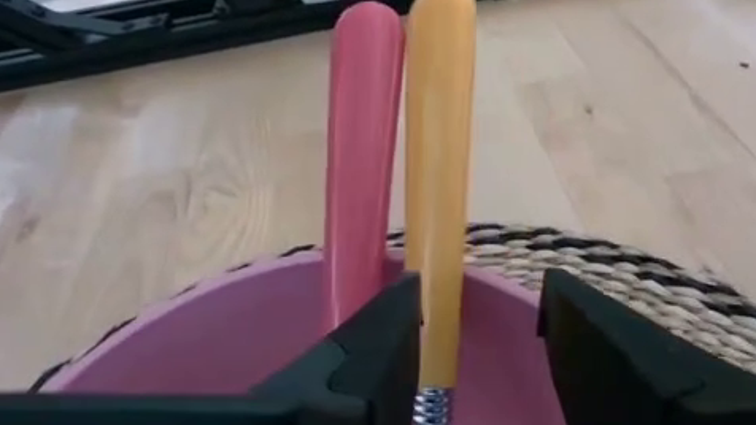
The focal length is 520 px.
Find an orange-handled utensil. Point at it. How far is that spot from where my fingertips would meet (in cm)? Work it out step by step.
Where the fingertips would meet: at (478, 290), depth ≈ 10.9 cm
Orange-handled utensil: at (437, 153), depth ≈ 12.1 cm
Ahead = object depth - fingertip depth = 12.1 - 10.9 = 1.2 cm
Right of the fingertips ≈ -0.8 cm
Down from the fingertips ≈ -3.0 cm
Straight-line distance = √(ahead² + right² + down²) = √(1.2² + (-0.8)² + (-3.0)²) = 3.3 cm
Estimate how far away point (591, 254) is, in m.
0.207
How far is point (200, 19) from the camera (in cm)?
37.0
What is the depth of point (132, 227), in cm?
26.1
